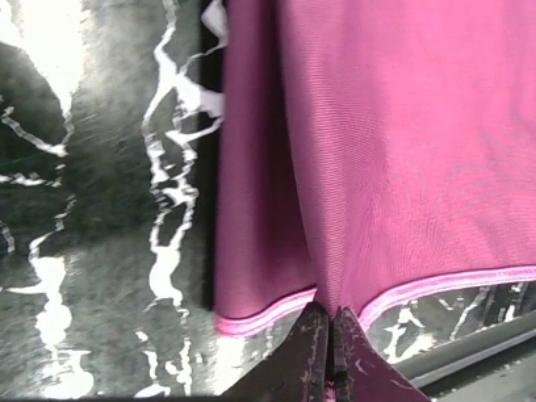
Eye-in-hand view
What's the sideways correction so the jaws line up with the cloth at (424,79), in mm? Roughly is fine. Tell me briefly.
Probably 33mm to the right.
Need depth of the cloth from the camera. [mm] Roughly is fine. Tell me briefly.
Roughly 191mm.
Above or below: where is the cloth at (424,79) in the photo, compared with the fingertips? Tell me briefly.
In the photo, the cloth at (424,79) is above the fingertips.
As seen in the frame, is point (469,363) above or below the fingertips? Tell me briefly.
Point (469,363) appears below the fingertips in the frame.
